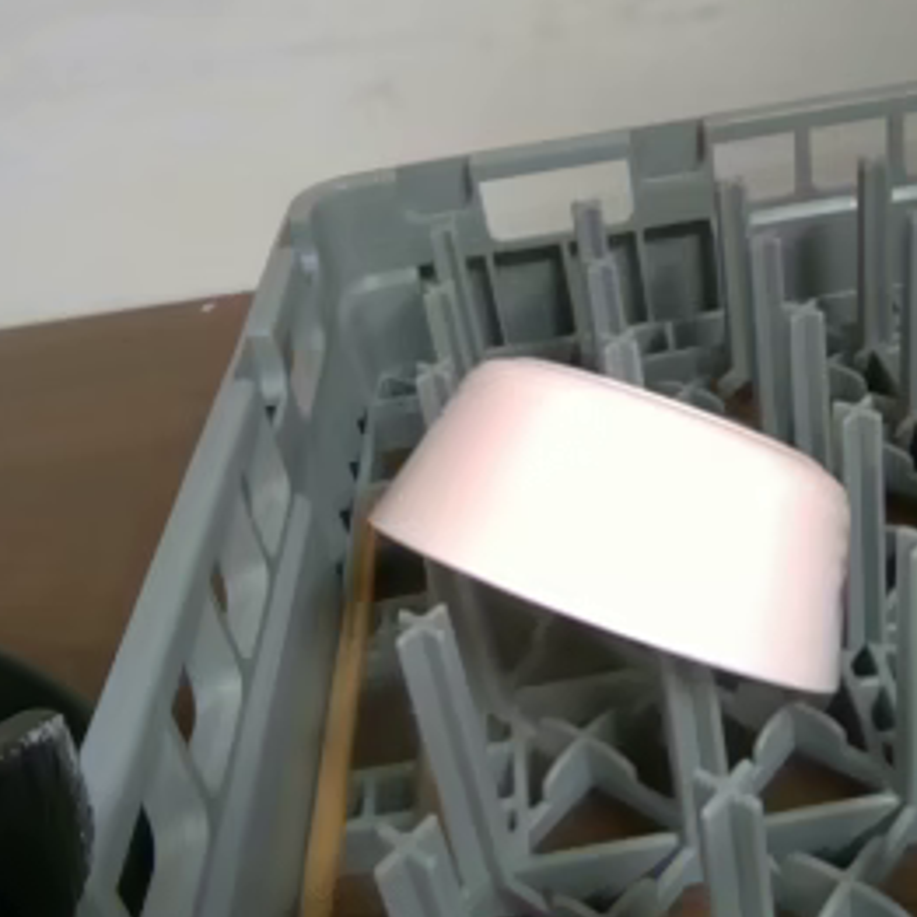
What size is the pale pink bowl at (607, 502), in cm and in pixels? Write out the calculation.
Actual span ≈ 10.0 cm
Edges: (427, 437), (838, 588)
Span in the image = √((838 - 427)² + (588 - 437)²) = 438 px
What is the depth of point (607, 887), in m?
0.265
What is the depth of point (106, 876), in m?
0.187
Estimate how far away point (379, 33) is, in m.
0.576
